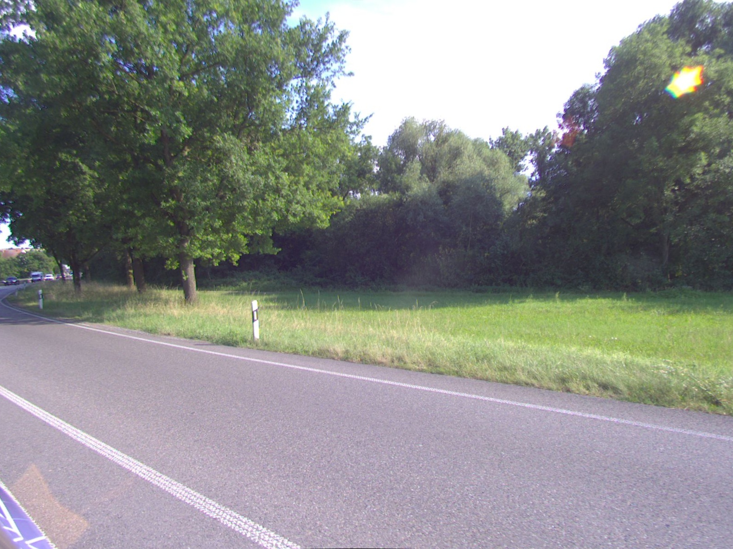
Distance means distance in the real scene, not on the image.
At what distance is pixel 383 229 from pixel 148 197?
21872 mm

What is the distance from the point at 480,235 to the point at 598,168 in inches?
435

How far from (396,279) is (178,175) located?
72.3ft

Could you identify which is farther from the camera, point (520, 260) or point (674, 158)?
point (520, 260)

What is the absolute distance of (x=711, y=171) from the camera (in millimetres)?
26461

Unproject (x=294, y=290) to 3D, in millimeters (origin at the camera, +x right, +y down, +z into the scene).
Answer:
(-6267, 1345, 39914)

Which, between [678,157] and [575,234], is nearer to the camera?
[678,157]

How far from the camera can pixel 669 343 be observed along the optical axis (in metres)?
11.7

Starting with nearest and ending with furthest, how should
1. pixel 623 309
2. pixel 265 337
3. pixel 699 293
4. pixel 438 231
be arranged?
pixel 265 337 → pixel 623 309 → pixel 699 293 → pixel 438 231

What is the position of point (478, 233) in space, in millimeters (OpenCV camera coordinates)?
(8246, -2986, 33839)

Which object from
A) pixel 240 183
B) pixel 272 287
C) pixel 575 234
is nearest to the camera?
pixel 240 183

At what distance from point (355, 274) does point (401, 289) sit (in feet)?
19.3

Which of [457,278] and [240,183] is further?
[457,278]

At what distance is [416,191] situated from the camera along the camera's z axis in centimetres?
3391

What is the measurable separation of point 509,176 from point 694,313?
44734 millimetres

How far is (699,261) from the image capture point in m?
27.4

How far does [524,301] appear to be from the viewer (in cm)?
2446

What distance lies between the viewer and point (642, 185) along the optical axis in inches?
1029

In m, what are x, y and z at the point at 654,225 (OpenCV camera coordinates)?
(19.16, -3.14, 30.63)

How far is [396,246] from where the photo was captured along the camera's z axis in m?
38.4

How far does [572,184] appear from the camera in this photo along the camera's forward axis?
31.5 m

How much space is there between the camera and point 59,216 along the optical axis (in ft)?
106

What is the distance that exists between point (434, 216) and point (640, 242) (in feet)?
47.3
